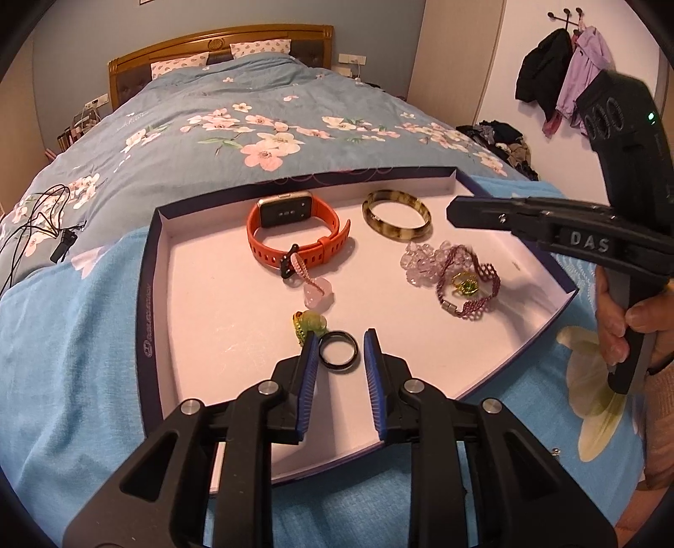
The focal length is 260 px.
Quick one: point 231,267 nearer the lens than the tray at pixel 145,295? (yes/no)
No.

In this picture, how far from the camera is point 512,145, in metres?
1.204

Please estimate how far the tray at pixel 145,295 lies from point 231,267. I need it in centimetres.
6.3

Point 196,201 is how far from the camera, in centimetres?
16.9

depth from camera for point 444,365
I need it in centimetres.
13.6

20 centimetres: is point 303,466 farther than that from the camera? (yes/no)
No.

